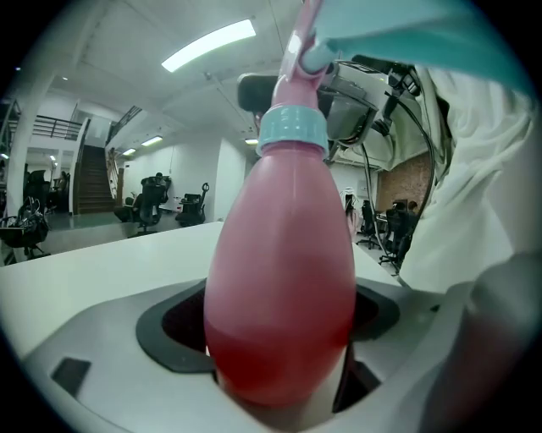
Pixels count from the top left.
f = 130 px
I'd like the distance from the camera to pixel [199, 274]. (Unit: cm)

27.6 centimeters.

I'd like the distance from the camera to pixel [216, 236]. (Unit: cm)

58.0 centimeters.

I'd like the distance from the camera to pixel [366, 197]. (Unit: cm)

394.7 centimeters.

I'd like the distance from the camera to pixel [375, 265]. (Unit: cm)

38.3 centimeters.

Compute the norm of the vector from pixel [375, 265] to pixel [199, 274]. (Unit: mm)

573 millimeters.

